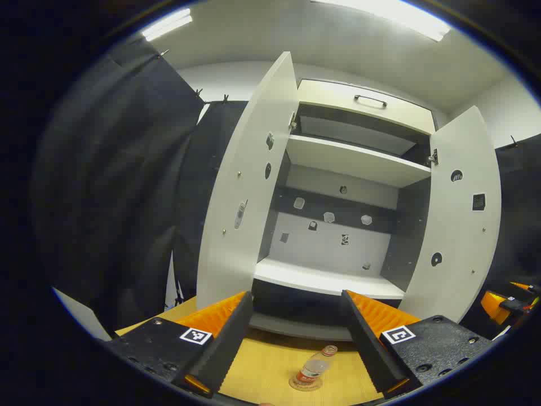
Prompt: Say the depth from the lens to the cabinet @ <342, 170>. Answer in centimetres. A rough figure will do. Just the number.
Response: 64

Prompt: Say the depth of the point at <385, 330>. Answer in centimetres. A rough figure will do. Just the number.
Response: 6

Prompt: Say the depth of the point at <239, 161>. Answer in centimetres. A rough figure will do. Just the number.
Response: 25

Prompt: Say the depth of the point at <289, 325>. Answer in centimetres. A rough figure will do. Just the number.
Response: 44

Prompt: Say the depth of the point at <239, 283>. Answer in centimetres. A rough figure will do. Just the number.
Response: 36

